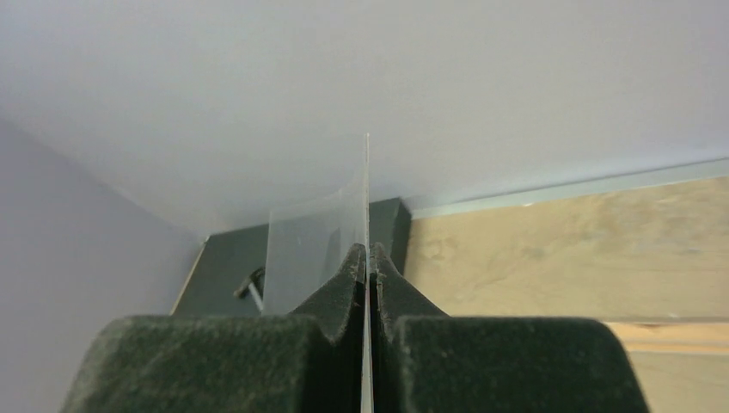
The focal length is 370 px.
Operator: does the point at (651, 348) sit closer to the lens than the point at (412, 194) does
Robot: yes
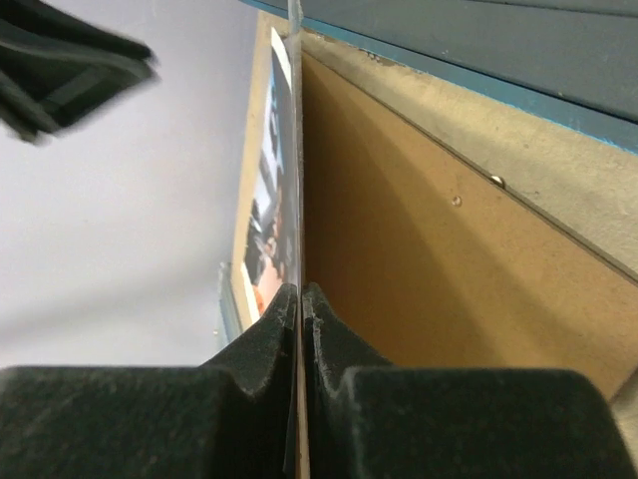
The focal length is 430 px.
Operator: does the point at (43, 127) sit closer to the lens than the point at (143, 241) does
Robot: yes
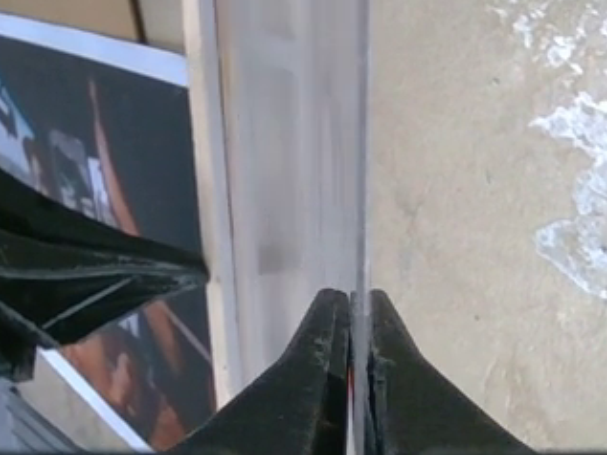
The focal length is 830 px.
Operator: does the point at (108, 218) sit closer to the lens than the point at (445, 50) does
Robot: no
